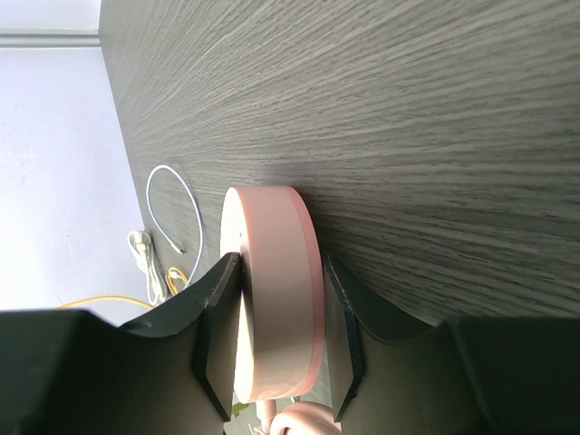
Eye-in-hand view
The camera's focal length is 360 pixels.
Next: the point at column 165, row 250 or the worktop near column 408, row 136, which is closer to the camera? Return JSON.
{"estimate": "worktop near column 408, row 136"}
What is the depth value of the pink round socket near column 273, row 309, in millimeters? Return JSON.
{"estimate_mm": 124}
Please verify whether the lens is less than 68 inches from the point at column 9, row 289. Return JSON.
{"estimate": true}
